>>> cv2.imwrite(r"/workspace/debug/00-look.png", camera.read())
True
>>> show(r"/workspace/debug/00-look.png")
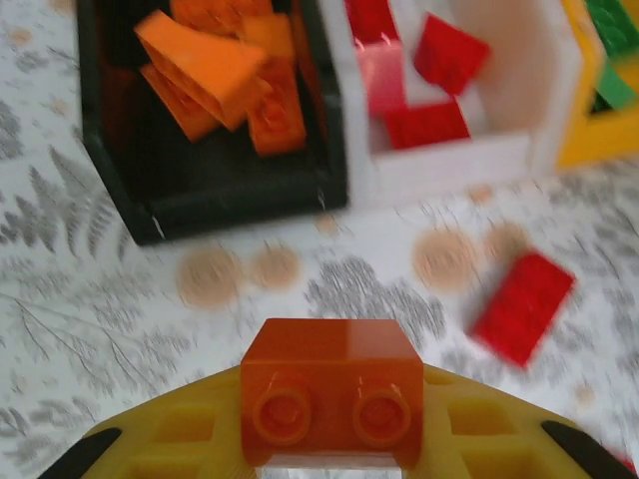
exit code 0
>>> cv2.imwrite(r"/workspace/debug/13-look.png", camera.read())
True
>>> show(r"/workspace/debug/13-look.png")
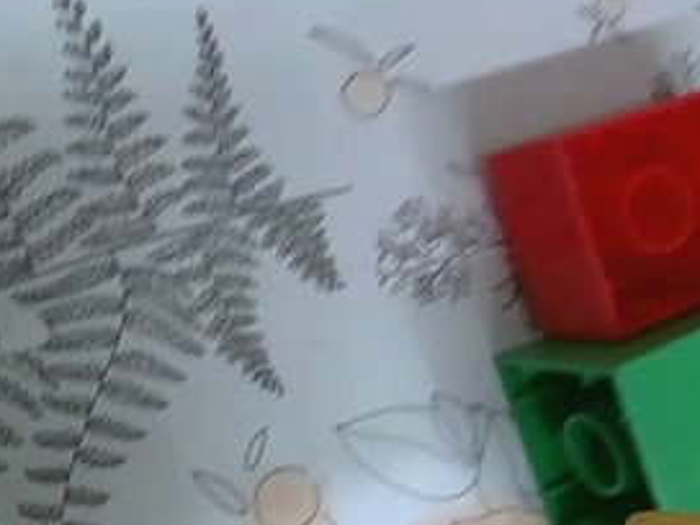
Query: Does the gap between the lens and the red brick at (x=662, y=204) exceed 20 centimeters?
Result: no
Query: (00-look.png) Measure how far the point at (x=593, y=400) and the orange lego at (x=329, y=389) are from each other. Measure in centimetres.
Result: Looks like 23.4 centimeters.
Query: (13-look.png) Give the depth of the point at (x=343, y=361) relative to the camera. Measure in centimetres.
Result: Close to 16.4 centimeters.
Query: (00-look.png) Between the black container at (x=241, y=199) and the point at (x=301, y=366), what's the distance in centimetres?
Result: It comes to 15.3 centimeters.
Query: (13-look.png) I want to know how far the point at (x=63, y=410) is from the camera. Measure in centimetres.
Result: Looks like 14.6 centimeters.
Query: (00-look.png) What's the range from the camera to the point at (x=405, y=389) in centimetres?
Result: Roughly 6.7 centimeters.
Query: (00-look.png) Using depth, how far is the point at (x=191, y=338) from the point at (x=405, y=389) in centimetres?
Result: My estimate is 19.1 centimeters.
